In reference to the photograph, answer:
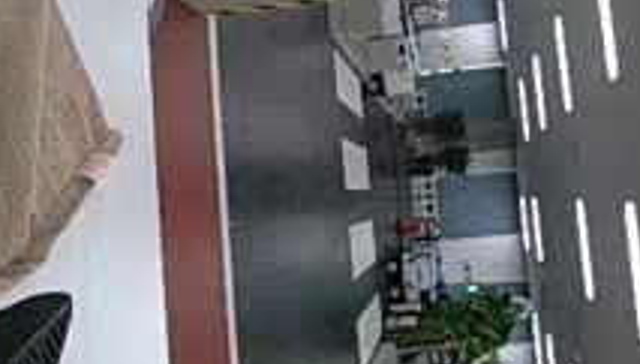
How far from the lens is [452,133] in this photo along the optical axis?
9.285 meters

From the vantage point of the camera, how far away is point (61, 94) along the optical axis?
17.77 inches

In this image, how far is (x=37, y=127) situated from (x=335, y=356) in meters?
5.334

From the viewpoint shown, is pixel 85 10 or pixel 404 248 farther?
pixel 404 248

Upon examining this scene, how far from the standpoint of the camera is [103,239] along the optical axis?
1.679ft

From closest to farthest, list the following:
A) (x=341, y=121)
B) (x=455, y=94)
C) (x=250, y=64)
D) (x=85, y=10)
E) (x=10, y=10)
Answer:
(x=10, y=10) < (x=85, y=10) < (x=250, y=64) < (x=341, y=121) < (x=455, y=94)

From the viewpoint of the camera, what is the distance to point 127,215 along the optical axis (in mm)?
551

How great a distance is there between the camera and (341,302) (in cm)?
602.3

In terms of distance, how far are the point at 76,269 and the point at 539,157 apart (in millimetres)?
8845

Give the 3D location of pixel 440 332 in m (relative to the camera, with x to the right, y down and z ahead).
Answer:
(1.566, 1.950, 8.664)

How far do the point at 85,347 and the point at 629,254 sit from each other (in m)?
6.515

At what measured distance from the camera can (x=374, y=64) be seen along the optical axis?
8.693 meters

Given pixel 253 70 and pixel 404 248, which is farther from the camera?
pixel 404 248

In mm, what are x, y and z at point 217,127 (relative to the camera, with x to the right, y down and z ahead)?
(-506, -271, 3218)

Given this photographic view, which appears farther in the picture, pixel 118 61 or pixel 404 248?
pixel 404 248

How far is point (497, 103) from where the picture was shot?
919.4 centimetres

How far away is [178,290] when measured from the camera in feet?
8.609

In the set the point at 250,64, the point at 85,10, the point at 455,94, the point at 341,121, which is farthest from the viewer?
the point at 455,94

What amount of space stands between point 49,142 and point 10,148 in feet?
0.214

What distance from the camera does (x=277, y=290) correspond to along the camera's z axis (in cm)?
401.2

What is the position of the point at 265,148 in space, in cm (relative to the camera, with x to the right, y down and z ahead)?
(-33.3, -20.8, 400.7)

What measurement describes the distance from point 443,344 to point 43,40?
8.676 metres

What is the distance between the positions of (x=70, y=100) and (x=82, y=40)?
2.55 inches
